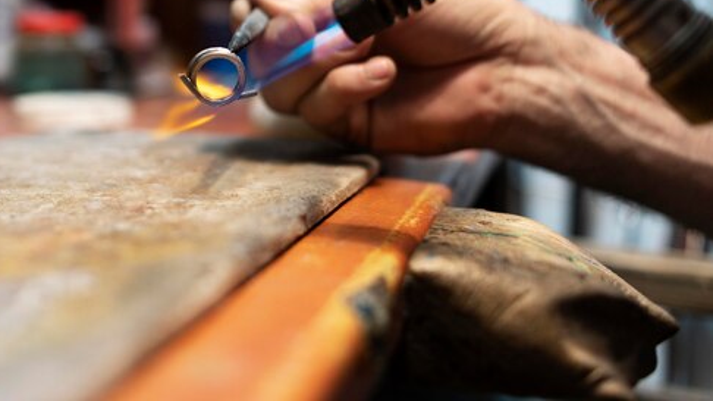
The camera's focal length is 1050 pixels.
### how far between the spot at pixel 56,287 and the red object on shelf at 50,22
Answer in cm. Digits only.
55.5

### Which one's nearer, the spot at pixel 56,287 or the red object on shelf at 50,22?
spot at pixel 56,287

### How much is the distance from the spot at pixel 550,152 to the spot at pixel 496,138, in cm? Digits only.
3.0

### From this vantage point, how far off is the spot at pixel 550,152, in cm? Digits only.
57.9

### camera to the spot at pixel 496,138 distance pls
Answer in cm. Digits only.
58.0

### So how far away from us is the spot at pixel 411,97 in this picture, in cm? Digits only.
57.8

